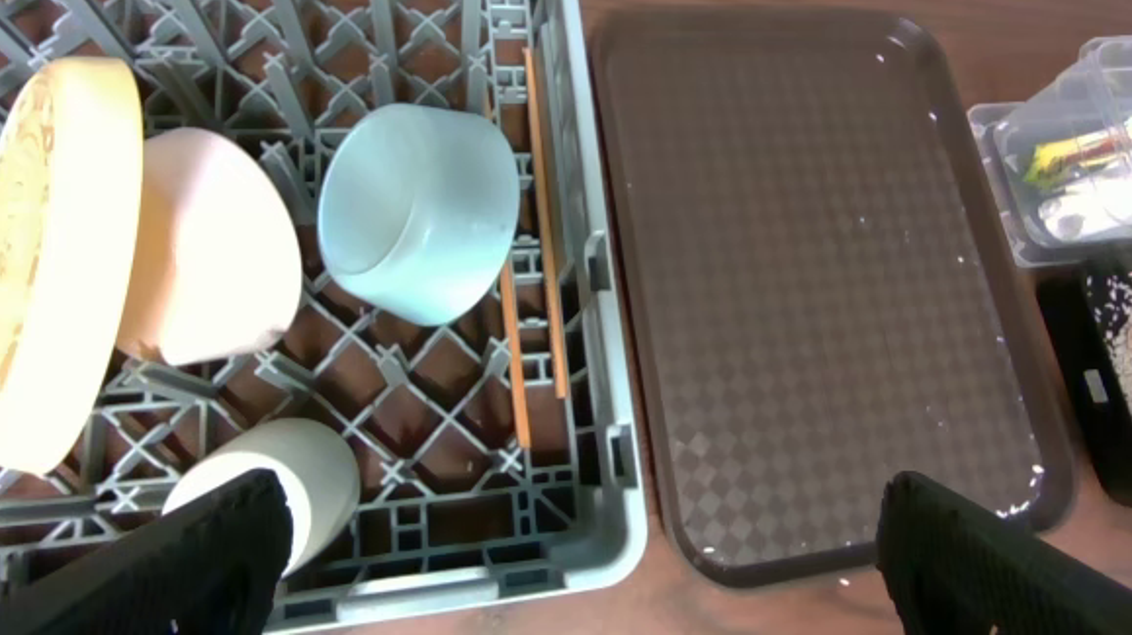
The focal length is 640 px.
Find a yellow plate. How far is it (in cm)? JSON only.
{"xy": [24, 266], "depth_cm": 24.3}
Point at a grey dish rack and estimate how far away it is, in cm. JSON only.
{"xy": [591, 518], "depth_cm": 34.4}
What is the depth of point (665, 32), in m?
0.48
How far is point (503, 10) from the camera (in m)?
0.44
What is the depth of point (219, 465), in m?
0.26
